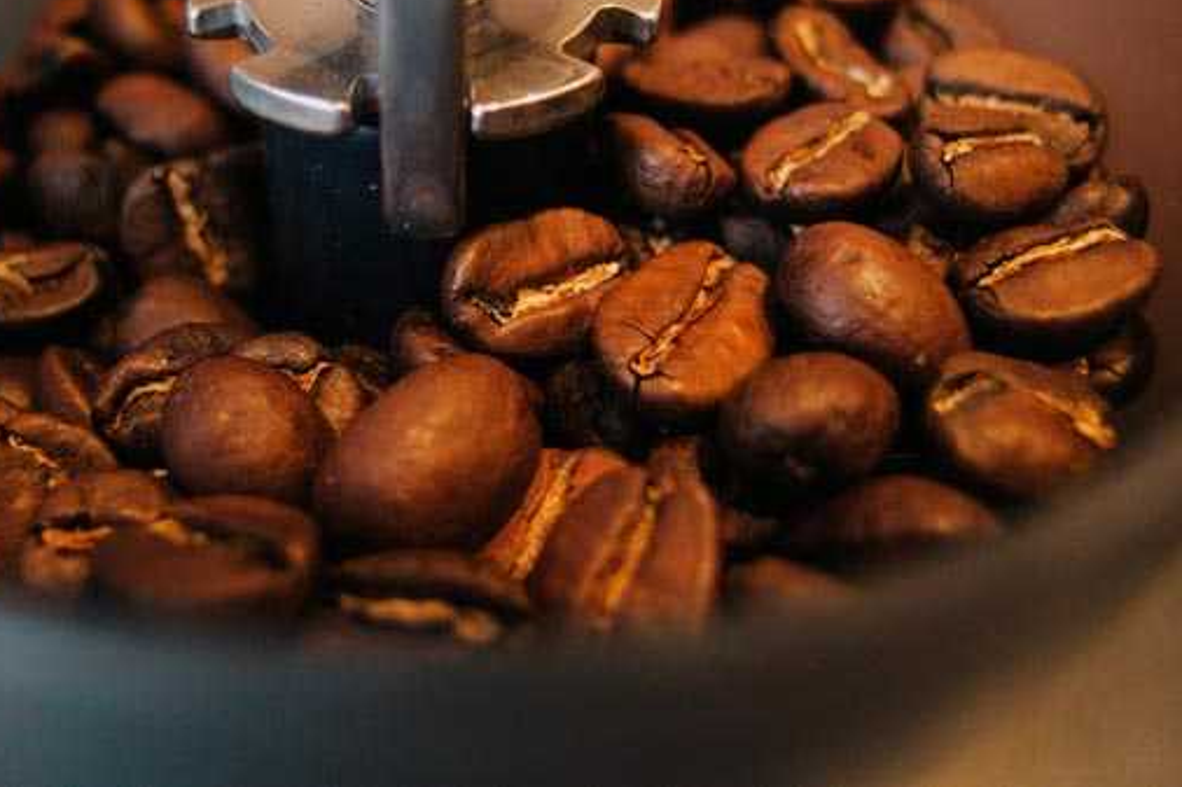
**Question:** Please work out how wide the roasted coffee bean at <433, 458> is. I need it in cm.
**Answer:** About 0.9 cm

